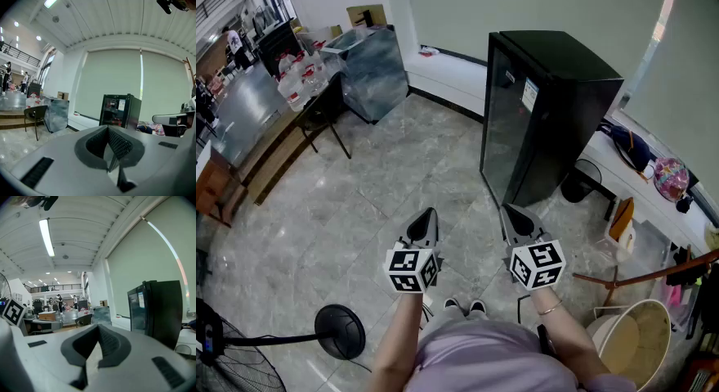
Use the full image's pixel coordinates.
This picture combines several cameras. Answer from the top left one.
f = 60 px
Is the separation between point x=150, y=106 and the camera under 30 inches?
no
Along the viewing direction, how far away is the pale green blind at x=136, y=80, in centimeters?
114.4 centimeters
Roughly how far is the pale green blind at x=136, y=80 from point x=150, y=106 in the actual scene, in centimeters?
70.1 centimeters
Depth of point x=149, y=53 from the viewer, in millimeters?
990 millimeters
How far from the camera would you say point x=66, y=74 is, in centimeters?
181.1 centimeters
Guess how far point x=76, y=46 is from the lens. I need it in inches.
68.6 inches
